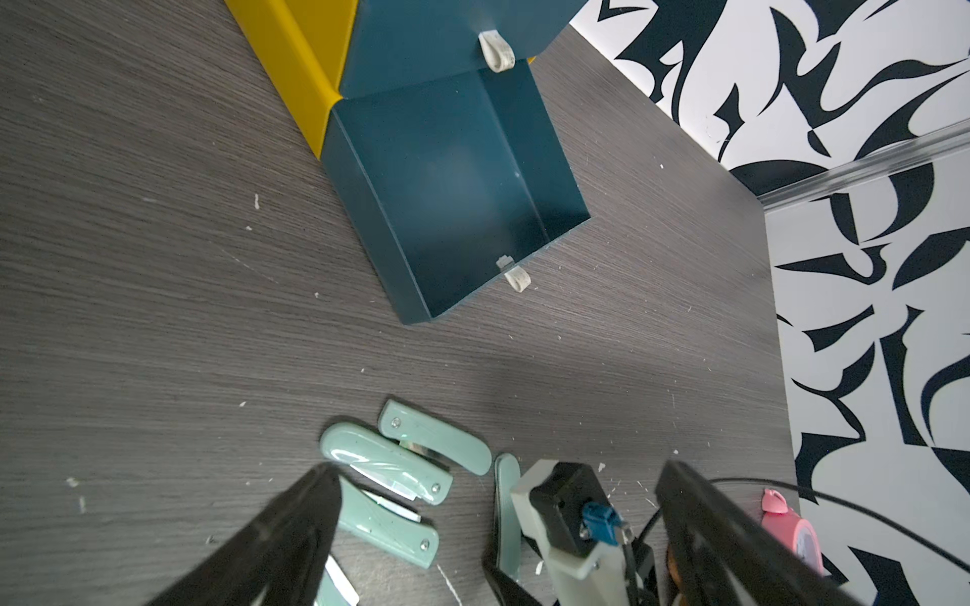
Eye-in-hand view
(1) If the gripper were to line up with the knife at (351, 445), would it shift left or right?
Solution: left
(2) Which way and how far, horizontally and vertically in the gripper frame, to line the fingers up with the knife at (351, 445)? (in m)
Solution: 0.093 metres to the left, 0.096 metres down
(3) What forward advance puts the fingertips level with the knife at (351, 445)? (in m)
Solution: about 0.094 metres
